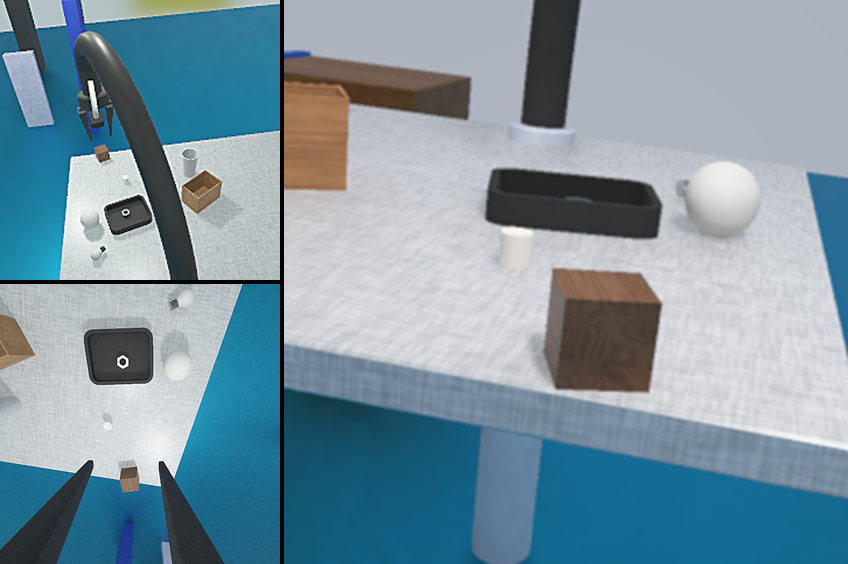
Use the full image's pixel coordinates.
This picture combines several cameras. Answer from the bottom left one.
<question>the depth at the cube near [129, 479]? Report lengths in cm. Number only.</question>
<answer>47.9</answer>
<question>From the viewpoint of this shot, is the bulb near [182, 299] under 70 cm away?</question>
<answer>yes</answer>
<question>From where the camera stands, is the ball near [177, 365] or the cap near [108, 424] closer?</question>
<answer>ball</answer>
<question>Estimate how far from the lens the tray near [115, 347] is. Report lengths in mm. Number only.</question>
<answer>388</answer>
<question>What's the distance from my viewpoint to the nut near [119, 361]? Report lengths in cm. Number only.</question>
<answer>38.7</answer>
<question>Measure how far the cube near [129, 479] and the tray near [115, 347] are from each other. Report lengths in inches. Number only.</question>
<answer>14.0</answer>
